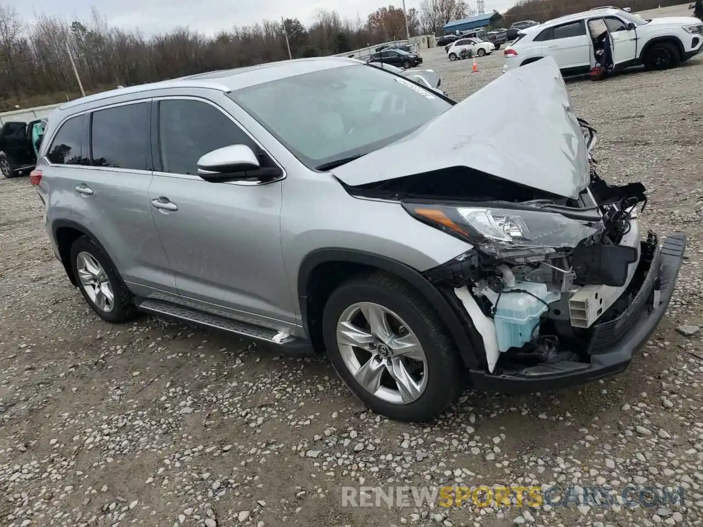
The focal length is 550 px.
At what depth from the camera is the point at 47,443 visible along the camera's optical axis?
3439mm

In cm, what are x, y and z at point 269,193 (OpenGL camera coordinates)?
(-45, 38, -303)

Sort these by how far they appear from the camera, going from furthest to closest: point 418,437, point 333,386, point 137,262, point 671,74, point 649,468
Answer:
point 671,74
point 137,262
point 333,386
point 418,437
point 649,468

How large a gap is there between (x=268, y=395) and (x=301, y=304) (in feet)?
2.58

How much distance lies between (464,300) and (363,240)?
1.79 feet

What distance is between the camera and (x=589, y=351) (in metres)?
2.42

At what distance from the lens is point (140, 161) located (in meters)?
3.86

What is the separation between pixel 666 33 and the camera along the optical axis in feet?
43.6

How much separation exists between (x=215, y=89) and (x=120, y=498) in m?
2.35

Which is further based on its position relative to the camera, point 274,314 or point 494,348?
point 274,314

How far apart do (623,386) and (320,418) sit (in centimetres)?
167

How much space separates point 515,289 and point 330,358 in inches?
46.1

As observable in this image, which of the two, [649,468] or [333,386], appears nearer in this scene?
[649,468]

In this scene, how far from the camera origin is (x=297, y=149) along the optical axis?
10.0 ft

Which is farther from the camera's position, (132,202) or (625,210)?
(132,202)

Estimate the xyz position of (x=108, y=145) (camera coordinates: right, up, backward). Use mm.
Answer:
(-1831, 892, -4164)

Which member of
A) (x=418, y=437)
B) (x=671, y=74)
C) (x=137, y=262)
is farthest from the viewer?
(x=671, y=74)

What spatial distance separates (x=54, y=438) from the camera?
3.47 metres

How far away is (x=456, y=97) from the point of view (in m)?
15.7

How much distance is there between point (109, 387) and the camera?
394 centimetres

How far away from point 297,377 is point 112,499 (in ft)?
4.13

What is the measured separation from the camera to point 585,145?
120 inches

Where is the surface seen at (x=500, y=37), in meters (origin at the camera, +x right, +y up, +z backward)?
(13.59, 20.60, -50.38)
